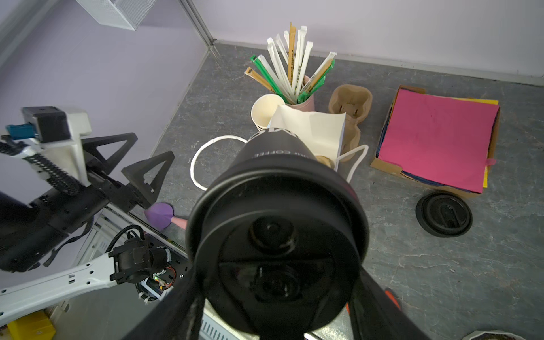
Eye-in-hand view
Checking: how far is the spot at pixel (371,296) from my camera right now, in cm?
approx. 6.5 cm
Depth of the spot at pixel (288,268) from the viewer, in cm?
approx. 7.7 cm
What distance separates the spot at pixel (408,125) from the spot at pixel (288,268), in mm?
approx. 516 mm
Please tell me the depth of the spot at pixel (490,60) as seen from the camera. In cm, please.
approx. 49.8 cm
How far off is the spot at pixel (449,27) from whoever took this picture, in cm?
approx. 47.4 cm
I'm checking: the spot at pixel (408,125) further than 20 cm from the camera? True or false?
true
